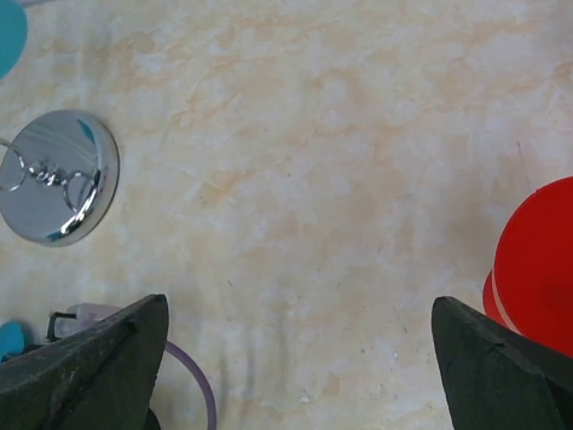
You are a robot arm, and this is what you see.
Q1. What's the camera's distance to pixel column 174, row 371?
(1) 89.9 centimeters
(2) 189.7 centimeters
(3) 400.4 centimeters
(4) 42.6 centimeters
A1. 4

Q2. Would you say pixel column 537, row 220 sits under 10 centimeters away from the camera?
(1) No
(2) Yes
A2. 1

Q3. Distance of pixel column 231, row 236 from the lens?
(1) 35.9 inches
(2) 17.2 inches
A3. 2

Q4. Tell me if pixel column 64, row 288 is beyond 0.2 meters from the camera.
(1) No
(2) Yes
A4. 2

